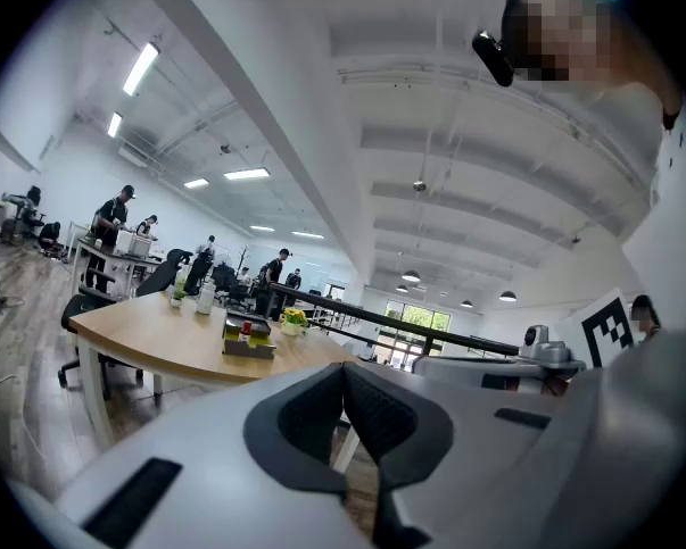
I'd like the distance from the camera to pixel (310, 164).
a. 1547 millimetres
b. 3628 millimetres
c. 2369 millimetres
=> a
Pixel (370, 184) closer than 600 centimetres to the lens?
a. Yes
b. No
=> a
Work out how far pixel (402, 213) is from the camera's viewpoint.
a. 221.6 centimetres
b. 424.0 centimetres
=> b
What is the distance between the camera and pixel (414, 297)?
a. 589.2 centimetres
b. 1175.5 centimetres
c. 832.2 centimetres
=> a
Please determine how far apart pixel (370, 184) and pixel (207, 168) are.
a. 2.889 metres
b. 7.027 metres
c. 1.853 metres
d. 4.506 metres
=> d
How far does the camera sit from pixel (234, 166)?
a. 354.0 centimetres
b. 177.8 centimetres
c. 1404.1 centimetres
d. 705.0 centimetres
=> a
